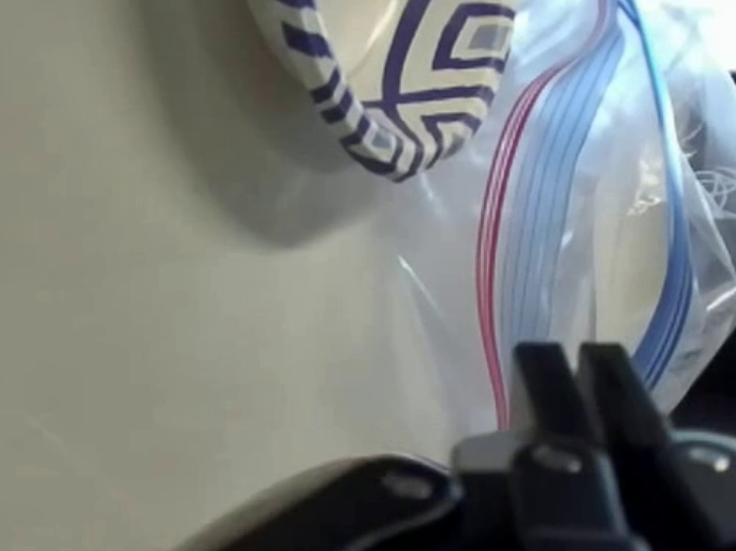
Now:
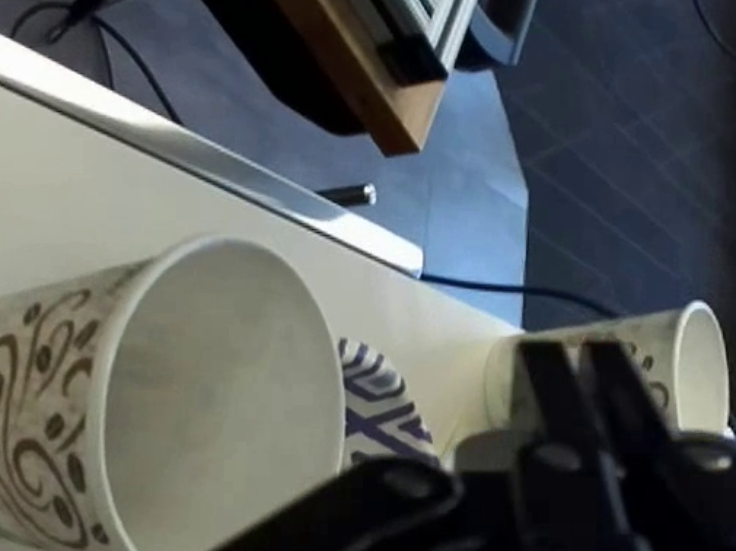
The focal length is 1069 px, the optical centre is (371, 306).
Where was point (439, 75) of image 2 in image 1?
out of view
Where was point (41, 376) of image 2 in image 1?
out of view
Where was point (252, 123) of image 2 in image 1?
out of view
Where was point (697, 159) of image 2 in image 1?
out of view
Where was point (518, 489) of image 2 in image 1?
on the gripper
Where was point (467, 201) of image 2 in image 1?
out of view
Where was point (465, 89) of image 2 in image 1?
out of view
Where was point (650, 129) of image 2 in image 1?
out of view
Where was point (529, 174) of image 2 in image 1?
out of view
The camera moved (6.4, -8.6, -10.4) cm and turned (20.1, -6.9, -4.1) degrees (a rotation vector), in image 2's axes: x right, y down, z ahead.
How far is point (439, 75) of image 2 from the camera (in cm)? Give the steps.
Match in image 1: out of view, so can't triangulate
Depth ~ 69.1 cm
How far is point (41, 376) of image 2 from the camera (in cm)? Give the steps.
Match in image 1: out of view, so can't triangulate
Depth ~ 24.2 cm
